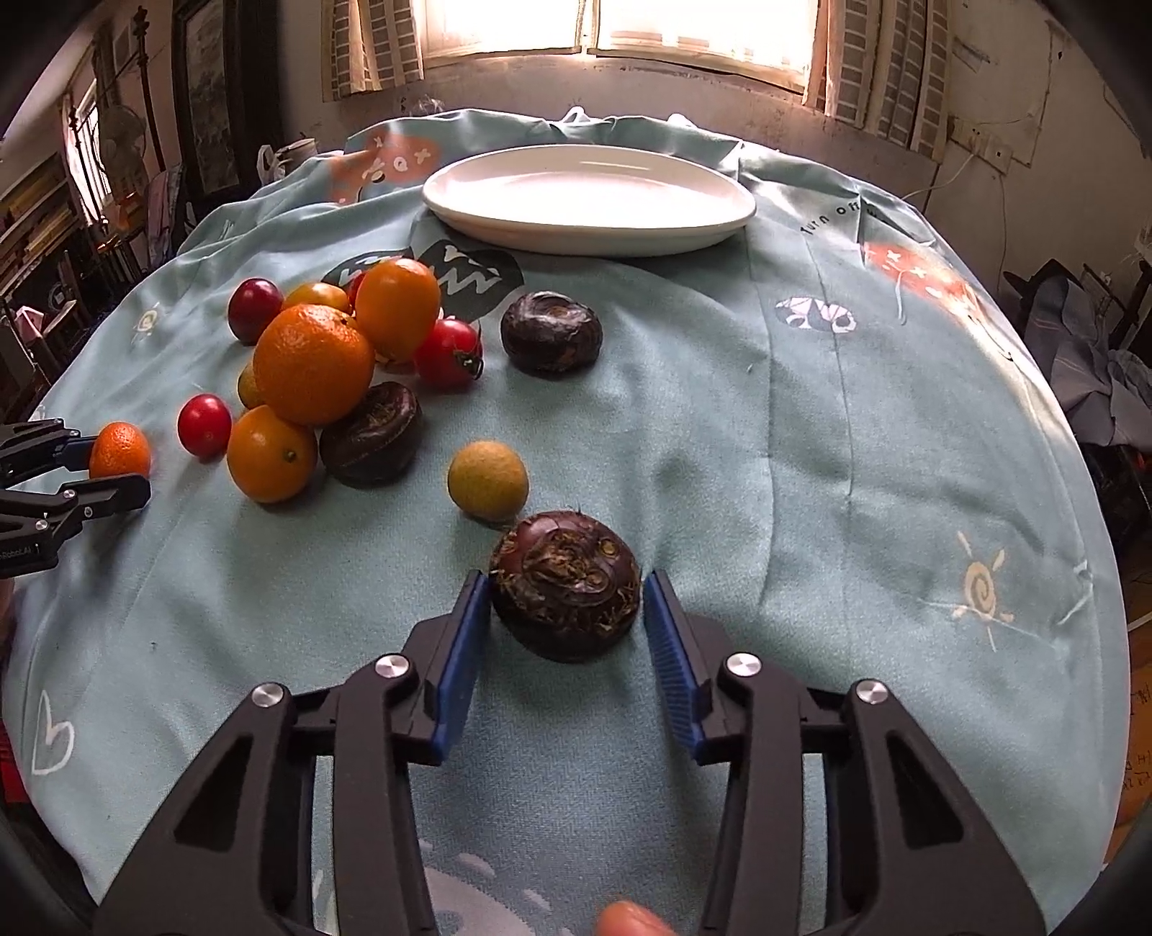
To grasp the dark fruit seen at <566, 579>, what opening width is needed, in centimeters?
Approximately 4.0 cm.
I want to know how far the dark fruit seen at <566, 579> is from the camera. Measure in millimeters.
It's roughly 110 mm from the lens.
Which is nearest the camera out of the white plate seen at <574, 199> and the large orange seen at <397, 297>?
Going with the large orange.
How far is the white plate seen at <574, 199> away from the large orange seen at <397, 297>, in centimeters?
Close to 24.0 cm.
